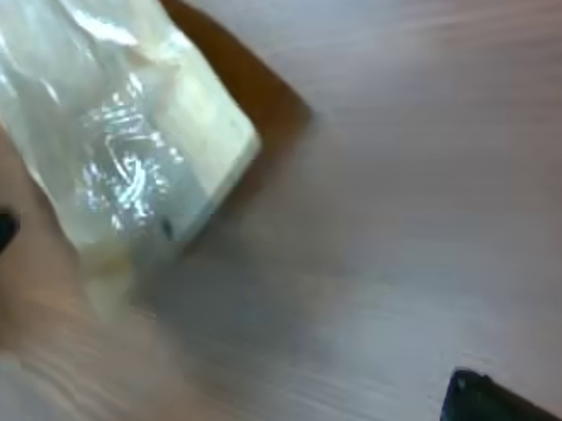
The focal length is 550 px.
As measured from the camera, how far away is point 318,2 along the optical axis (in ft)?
0.620

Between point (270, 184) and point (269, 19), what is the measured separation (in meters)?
0.066

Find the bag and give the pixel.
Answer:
(107, 143)

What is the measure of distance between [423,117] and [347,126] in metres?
0.027

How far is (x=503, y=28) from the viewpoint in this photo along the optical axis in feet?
0.526

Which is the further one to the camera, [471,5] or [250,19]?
[250,19]

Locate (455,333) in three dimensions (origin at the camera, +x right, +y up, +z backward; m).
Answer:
(0.059, -0.042, -0.206)

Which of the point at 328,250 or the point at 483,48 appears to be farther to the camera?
the point at 328,250

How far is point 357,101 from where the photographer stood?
19.4 centimetres

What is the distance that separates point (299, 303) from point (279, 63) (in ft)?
0.343

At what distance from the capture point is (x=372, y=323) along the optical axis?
227mm

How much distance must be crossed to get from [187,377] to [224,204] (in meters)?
0.135

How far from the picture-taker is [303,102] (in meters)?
0.208

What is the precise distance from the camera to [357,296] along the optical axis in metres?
0.227

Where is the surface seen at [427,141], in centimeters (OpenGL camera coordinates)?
(4.5, 2.2, -18.6)

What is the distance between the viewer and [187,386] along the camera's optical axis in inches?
13.31

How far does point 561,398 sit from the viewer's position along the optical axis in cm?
19.2

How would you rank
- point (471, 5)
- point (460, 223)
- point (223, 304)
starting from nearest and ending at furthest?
point (471, 5), point (460, 223), point (223, 304)
